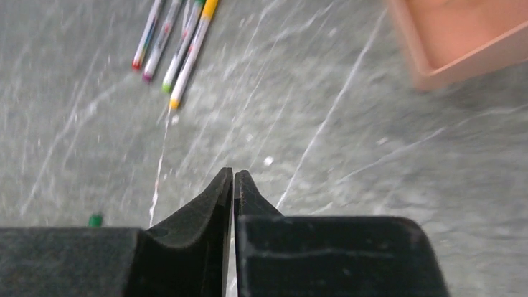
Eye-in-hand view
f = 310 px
Query: Is nudging the green-and-white marker near (197, 8) to the right in the camera frame the way to close the gap between it and the gripper?
[a] no
[b] yes
Result: [b]
Query: Hit the orange organizer near (468, 11) from its left side, as seen in the image: would it move toward the picture's middle?
[a] yes
[b] no
Result: [b]
